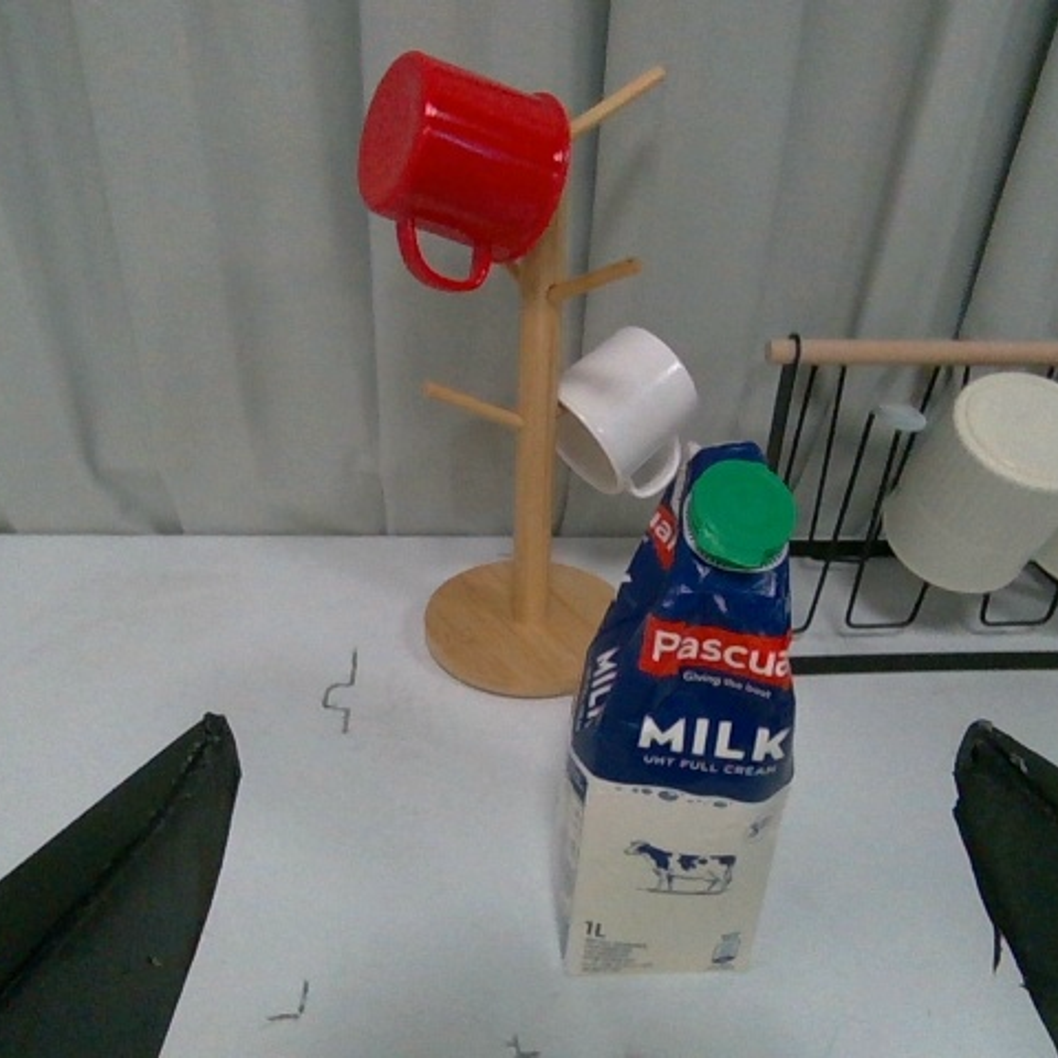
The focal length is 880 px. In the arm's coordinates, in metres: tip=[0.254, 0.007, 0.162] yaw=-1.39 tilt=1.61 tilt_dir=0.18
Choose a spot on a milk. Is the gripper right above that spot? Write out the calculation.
Milk: at (682, 763)
Spot straight below the gripper: below the picture
Offset right in the picture: about 0.052 m
Offset up in the picture: about 0.129 m
Picture right, in the arm's axes = (cos(yaw), sin(yaw)) = (cos(-1.39), sin(-1.39)) = (0.180, -0.984)
Picture up, in the arm's axes = (-sin(yaw), cos(yaw)) = (0.984, 0.180)
Move = offset right * picture right + offset up * picture up = 0.052 * (0.180, -0.984) + 0.129 * (0.984, 0.180) = (0.136, -0.028) m
Goal = tip + move = (0.254, 0.007) + (0.136, -0.028) = (0.390, -0.021) m
Distance to move = sqrt(0.136^2 + (-0.028)^2) = 0.139 m
Lined up (within 0.02 m)? 0.139 >= 0.02, so no
